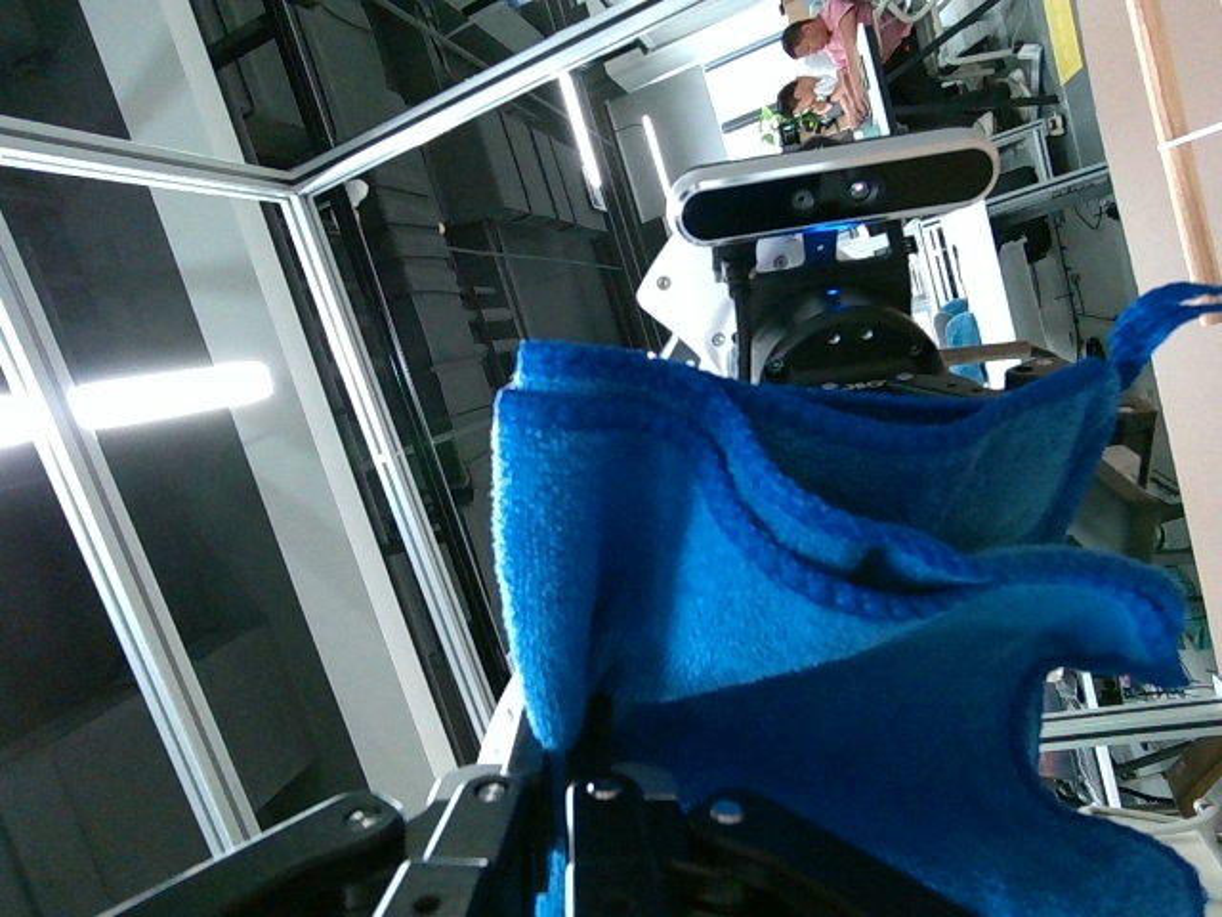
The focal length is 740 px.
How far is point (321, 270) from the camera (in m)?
1.307
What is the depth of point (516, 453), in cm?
12.4
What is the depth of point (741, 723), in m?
0.150
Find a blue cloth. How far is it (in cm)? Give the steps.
Position in the image: (821, 593)
Edges: (505, 599), (1180, 599)
Apparent size = 1180 - 505 = 675 px
True size ≈ 12.4 cm
Depth = focal length · true size / apparent size = 740 · 12.4 / 675 = 13.6 cm
